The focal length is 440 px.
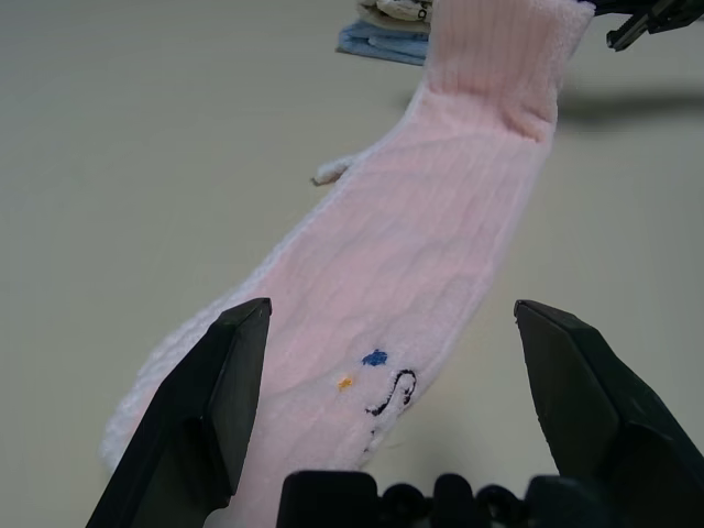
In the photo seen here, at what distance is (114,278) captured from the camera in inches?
9.95

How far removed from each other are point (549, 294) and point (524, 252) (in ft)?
0.115

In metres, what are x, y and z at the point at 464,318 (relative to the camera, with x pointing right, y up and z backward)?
(0.060, -0.027, -0.231)

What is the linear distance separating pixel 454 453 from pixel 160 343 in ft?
0.493

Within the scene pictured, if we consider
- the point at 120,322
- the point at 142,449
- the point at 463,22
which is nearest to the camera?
the point at 142,449

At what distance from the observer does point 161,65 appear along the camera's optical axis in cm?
50.0

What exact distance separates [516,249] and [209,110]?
309 mm

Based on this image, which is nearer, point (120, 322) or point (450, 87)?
point (120, 322)

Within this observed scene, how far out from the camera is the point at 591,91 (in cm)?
44.3

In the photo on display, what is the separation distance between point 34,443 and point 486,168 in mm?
319

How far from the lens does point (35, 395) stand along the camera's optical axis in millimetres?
199

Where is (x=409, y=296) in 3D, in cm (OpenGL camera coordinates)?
(3.2, -1.6, -24.0)

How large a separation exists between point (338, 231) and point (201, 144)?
0.552 feet

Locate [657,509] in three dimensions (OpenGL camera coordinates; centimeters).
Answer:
(4.7, -3.8, -6.7)

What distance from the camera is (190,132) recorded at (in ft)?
1.250

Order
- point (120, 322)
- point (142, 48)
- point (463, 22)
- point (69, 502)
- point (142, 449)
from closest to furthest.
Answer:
point (142, 449), point (69, 502), point (120, 322), point (463, 22), point (142, 48)

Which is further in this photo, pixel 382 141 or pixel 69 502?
pixel 382 141

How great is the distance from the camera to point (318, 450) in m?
0.181

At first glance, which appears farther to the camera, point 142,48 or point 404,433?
point 142,48

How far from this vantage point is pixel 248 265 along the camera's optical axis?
0.260 m

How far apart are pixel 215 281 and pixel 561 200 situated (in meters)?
0.241

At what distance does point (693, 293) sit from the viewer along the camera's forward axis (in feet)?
0.795

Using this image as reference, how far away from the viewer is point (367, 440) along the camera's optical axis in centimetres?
18.4
